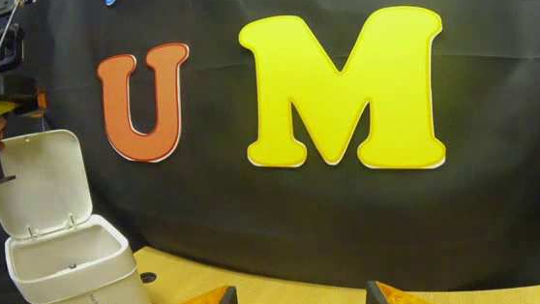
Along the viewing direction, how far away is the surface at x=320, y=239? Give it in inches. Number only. 22.9
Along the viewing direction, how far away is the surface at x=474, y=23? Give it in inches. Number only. 15.2
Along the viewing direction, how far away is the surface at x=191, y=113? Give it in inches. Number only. 24.3
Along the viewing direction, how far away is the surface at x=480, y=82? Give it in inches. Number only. 15.6
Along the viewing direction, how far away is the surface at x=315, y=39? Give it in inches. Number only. 19.5
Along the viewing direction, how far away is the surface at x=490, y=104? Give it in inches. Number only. 15.6
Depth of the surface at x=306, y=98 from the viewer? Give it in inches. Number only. 20.3
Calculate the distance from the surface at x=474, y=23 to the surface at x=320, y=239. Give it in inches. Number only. 21.0
